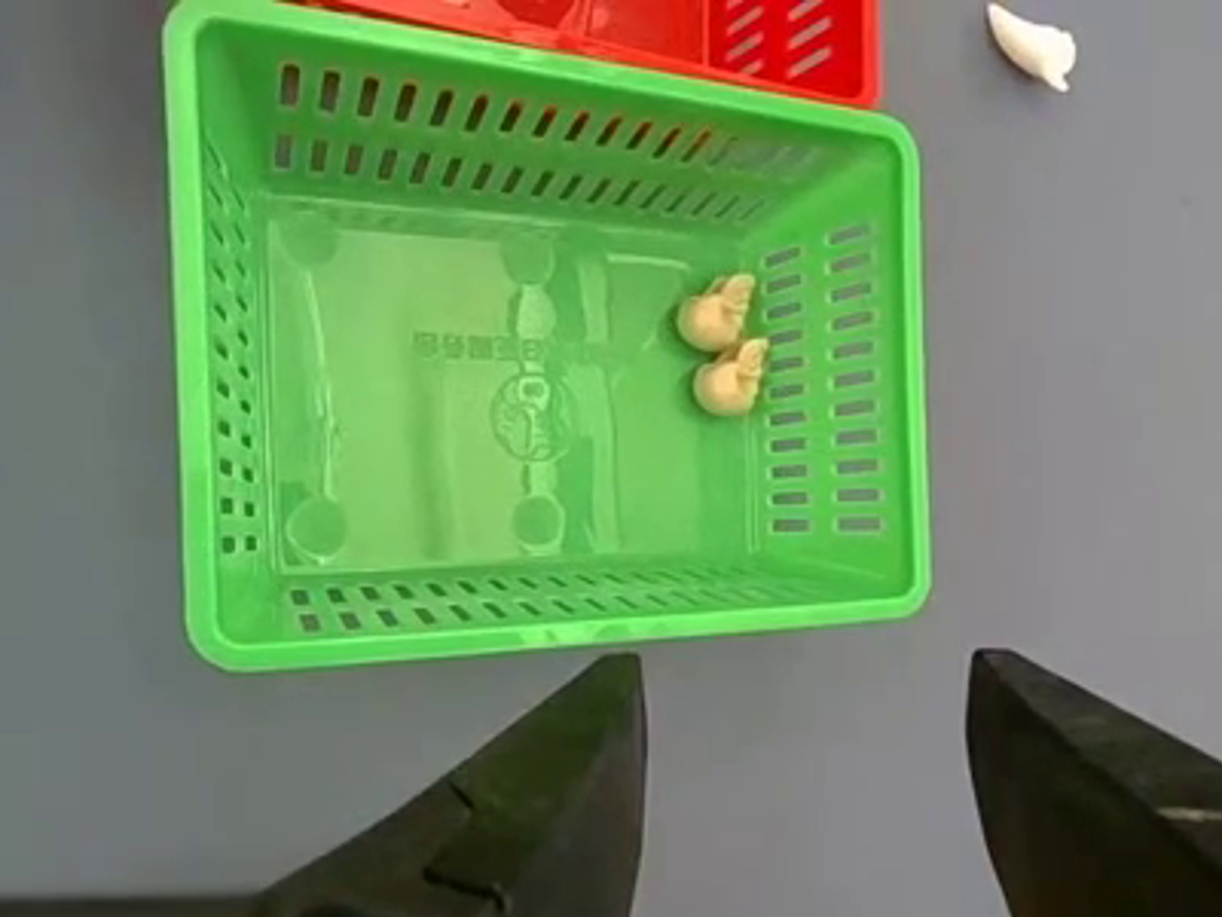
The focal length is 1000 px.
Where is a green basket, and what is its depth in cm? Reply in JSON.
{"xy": [539, 365], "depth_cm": 24.4}
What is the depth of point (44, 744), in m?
0.198
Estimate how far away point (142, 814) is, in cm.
20.6
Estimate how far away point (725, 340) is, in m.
0.254
